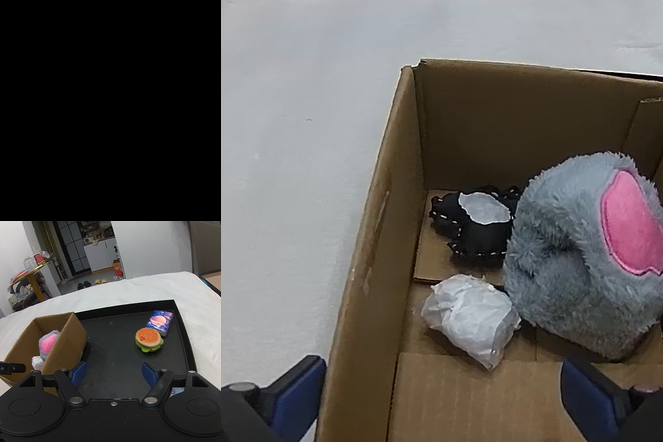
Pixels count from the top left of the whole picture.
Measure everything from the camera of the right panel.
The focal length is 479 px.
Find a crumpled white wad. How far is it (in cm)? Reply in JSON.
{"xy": [470, 318], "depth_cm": 19.5}
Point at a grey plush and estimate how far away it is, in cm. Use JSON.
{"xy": [591, 266], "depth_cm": 17.0}
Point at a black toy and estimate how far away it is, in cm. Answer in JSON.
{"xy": [473, 231], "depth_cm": 23.2}
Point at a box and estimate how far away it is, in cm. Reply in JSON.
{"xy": [482, 421], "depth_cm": 19.8}
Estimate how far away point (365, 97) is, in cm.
36.1
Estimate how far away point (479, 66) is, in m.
0.21
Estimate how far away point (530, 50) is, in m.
0.39
